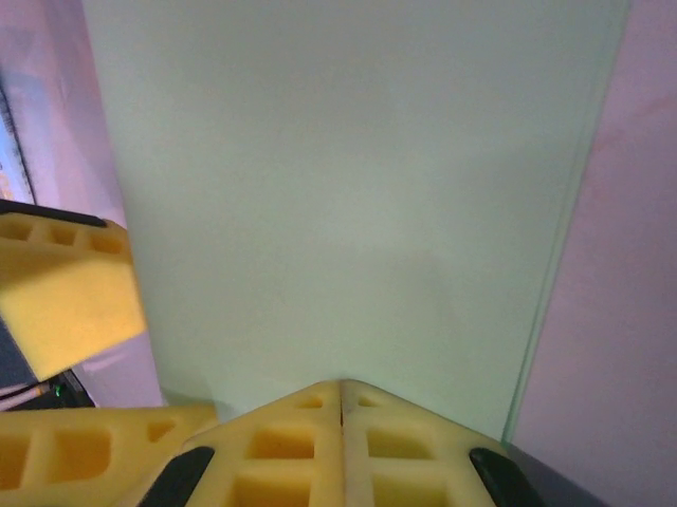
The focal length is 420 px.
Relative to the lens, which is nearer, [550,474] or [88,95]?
[550,474]

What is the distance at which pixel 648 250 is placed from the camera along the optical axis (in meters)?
0.046

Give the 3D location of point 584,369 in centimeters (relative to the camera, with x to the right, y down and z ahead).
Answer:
(3.3, 1.5, 5.4)

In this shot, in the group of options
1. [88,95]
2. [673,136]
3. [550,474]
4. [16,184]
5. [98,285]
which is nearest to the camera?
[673,136]

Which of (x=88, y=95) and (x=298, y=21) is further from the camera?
(x=88, y=95)

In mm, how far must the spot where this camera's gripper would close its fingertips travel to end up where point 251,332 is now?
37

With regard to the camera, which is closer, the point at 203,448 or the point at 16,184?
the point at 203,448

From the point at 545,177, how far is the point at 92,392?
16.51 inches

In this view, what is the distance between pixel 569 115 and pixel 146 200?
131mm

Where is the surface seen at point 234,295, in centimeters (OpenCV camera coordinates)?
(-2.9, 1.2, 11.9)

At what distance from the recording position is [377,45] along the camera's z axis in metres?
0.065

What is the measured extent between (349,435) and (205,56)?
8.8 cm

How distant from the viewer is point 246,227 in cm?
10.5

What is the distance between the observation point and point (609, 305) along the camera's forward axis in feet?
0.164

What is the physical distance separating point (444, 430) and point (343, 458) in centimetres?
1.9

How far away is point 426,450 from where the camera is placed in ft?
0.230

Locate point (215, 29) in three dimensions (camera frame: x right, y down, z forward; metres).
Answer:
(-0.027, -0.050, 0.092)

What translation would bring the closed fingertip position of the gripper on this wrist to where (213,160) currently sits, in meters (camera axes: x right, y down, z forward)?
(-0.033, -0.058, 0.014)

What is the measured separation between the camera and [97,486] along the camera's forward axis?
0.236 feet

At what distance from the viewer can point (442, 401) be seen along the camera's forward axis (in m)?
0.074

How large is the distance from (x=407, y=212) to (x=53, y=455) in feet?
0.254

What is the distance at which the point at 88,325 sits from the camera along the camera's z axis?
0.135 meters

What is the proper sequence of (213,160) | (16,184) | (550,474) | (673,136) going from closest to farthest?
(673,136)
(550,474)
(213,160)
(16,184)

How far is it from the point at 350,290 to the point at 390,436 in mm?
28

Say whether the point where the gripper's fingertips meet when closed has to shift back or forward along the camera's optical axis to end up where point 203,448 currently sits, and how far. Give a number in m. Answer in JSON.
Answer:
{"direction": "back", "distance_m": 0.030}

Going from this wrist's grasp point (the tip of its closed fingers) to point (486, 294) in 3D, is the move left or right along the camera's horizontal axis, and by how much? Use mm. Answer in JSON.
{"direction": "right", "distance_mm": 21}

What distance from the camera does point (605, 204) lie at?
0.047 metres
